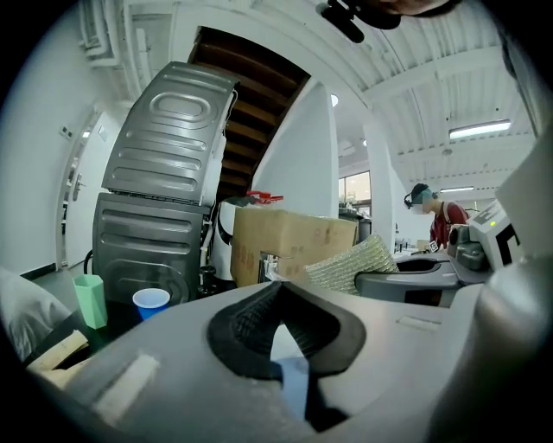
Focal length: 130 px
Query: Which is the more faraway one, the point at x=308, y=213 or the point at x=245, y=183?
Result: The point at x=245, y=183.
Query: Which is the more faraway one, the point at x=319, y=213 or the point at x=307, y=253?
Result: The point at x=319, y=213.
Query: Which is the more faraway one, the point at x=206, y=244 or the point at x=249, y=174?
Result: The point at x=249, y=174.
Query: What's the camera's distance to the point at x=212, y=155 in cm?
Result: 56.4 centimeters.
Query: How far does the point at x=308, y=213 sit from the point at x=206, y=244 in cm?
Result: 81.5 centimeters.
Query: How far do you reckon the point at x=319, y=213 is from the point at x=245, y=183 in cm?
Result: 155.0 centimeters.
